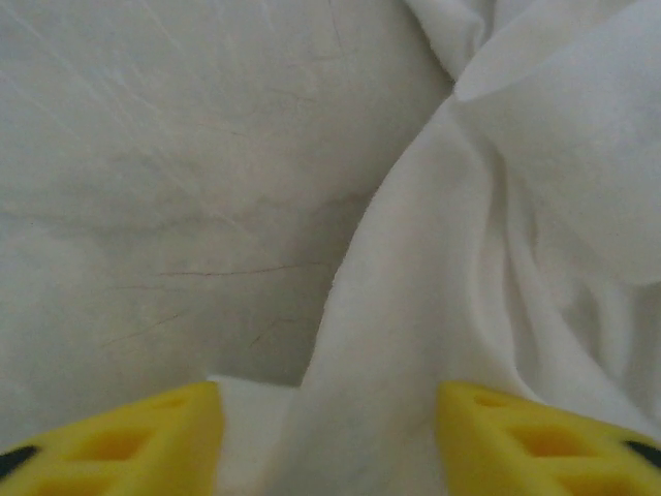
The white shirt near 413,342 sits 3.5 inches from the camera.
The distance between the lens and the spot at pixel 359,428 is 3.5 inches.
The z-distance from the camera to the spot at pixel 458,292 is 3.4 inches.
The white shirt near 413,342 and the spot at pixel 55,117 sit about 3.6 inches from each other.
Relative to the camera, the spot at pixel 55,117 sits at a depth of 3.3 inches.
The distance from the camera to the spot at pixel 76,384 comes out to 3.6 inches.
